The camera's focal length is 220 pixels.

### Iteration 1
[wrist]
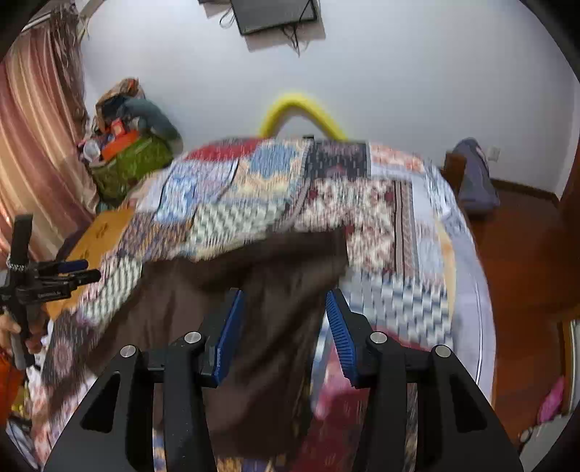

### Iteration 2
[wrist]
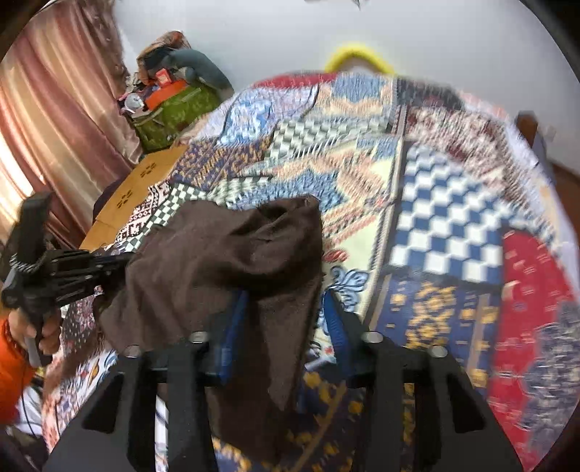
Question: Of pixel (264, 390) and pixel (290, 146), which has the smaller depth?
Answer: Pixel (264, 390)

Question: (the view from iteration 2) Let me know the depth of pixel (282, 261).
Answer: ~134 mm

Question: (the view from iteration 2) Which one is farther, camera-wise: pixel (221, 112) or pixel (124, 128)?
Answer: Pixel (124, 128)

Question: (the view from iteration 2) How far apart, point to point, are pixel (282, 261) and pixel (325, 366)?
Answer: ~66 mm

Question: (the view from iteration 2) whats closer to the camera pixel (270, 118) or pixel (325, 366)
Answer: Pixel (325, 366)

